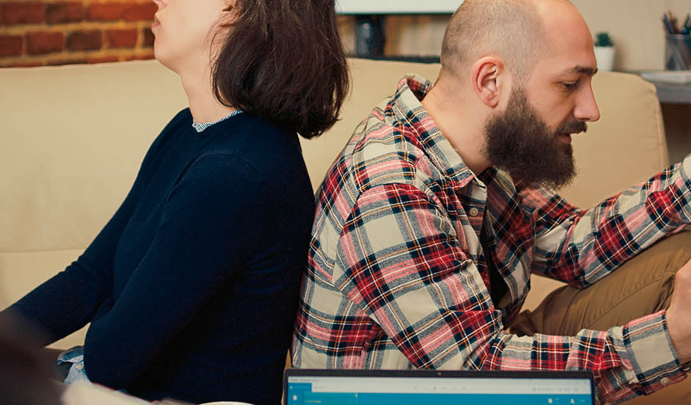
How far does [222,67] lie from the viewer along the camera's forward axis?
1.14m

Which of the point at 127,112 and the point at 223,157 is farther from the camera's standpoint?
the point at 127,112

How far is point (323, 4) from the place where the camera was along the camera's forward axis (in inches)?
47.1

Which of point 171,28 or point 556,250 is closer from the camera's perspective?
point 171,28

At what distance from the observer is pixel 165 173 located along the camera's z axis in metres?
1.24

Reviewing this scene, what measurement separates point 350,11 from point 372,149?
2176 mm

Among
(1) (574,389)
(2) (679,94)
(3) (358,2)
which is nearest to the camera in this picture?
(1) (574,389)

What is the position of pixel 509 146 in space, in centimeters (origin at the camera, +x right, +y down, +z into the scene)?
(23, -8, 125)

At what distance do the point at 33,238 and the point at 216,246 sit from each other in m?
0.77

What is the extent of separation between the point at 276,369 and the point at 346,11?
7.37 feet

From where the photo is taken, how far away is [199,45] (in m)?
1.17

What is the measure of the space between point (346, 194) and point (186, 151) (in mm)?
236

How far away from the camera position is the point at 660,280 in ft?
4.55

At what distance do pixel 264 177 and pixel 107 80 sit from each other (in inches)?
31.8

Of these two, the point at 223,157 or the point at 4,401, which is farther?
the point at 223,157

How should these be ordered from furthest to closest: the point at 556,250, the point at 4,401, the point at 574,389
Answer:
the point at 556,250, the point at 574,389, the point at 4,401

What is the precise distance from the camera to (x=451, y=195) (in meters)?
1.19

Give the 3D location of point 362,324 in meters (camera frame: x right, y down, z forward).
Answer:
(0.02, 0.16, 1.17)

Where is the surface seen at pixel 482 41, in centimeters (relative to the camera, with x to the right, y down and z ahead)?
(20, -23, 127)

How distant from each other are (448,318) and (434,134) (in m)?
0.28

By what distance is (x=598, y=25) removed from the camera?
10.9ft

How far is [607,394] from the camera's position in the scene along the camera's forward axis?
1.10 metres

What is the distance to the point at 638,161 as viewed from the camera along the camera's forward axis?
1.78 m
